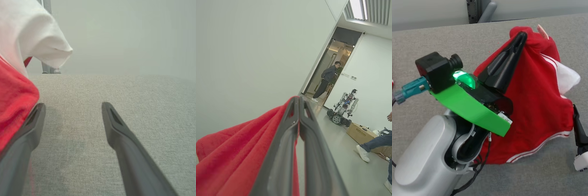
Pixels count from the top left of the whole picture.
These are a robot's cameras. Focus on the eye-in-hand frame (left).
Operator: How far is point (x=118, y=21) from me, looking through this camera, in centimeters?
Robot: around 63.1 cm
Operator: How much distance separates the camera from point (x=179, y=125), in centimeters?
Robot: around 27.3 cm
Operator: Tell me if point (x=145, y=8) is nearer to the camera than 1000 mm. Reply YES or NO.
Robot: YES
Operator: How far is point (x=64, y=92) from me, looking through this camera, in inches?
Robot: around 12.5 in
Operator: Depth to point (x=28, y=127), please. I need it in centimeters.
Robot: around 7.7 cm
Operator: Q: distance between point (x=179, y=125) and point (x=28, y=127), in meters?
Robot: around 0.266 m
